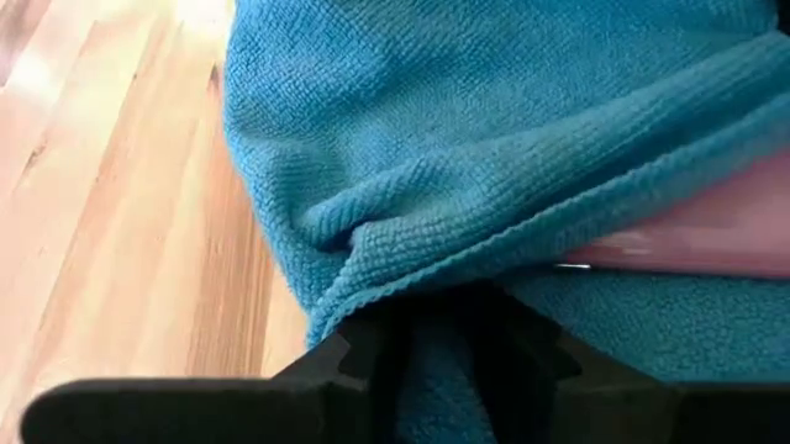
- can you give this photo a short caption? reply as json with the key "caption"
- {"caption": "a black gripper up close to a folded blue cloth on a wooden surface, with something pink at the right"}
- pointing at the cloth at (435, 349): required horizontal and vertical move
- Correction is 0.1 centimetres to the left and 0.6 centimetres down.
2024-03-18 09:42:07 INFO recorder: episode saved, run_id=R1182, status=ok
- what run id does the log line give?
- the run id is R1182.
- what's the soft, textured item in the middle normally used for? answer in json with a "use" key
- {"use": "wiping, cleaning or drying things"}
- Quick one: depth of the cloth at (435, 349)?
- Estimated at 9.7 centimetres.
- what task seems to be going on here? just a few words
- handling or folding a cloth
